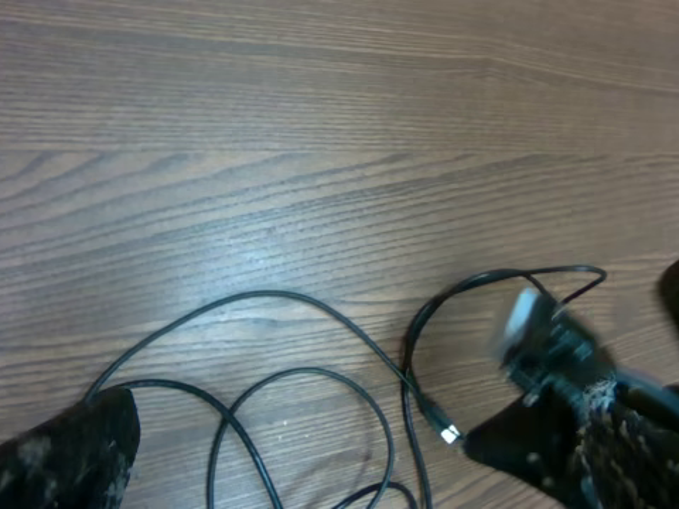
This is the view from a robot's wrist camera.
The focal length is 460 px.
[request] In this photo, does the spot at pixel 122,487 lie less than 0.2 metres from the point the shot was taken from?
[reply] Yes.
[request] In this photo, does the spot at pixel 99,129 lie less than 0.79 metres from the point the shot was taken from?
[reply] Yes.
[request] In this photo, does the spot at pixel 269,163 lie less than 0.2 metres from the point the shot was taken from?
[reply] No.
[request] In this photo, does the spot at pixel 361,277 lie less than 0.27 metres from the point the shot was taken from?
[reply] No.
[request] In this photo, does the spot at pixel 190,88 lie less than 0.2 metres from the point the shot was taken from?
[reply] No.
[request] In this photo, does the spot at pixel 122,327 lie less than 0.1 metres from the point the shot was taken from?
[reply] No.
